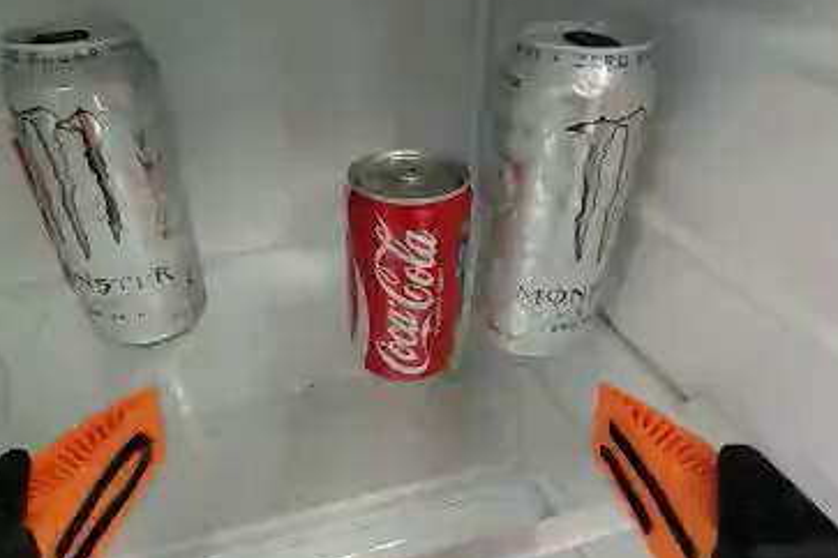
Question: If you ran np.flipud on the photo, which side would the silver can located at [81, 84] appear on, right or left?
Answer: left

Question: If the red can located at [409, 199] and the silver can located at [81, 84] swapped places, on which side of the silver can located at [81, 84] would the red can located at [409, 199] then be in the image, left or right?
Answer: left

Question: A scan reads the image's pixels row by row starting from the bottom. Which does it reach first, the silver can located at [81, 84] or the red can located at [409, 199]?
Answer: the red can

